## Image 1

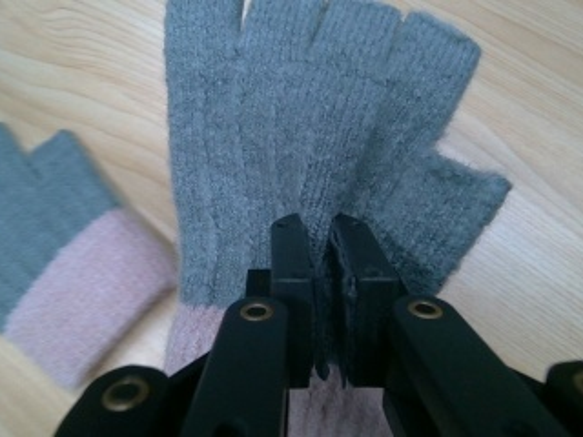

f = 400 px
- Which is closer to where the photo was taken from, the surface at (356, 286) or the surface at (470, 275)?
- the surface at (356, 286)
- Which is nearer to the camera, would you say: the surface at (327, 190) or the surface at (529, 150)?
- the surface at (327, 190)
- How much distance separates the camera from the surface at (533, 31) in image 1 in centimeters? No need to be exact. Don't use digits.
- twenty-three centimetres
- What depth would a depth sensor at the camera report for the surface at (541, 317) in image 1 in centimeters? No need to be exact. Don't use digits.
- twenty centimetres
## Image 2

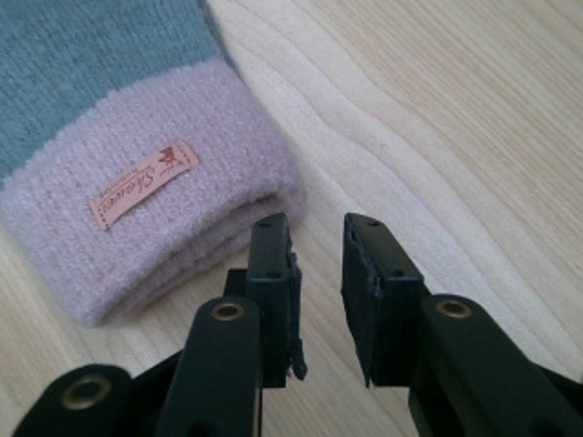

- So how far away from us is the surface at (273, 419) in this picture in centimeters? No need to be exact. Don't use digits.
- thirteen centimetres
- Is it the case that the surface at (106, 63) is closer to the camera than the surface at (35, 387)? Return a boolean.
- false
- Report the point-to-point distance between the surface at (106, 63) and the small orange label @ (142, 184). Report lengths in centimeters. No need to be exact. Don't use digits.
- six centimetres
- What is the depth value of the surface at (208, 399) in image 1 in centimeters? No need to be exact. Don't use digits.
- five centimetres
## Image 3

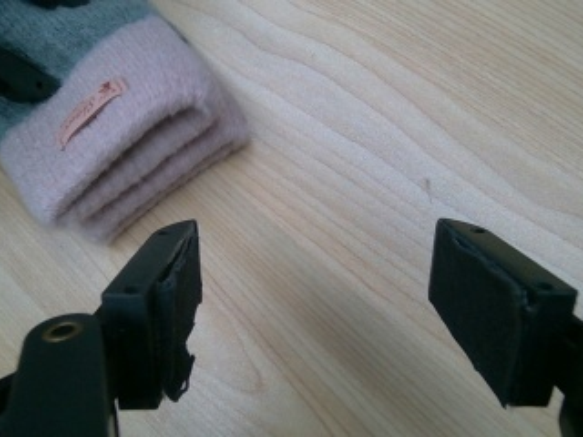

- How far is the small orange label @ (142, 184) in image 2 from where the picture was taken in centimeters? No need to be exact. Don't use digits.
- thirteen centimetres
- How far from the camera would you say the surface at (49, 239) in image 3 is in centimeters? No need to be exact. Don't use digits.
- sixteen centimetres
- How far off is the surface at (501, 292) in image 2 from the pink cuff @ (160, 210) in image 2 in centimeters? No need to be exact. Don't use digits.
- twelve centimetres
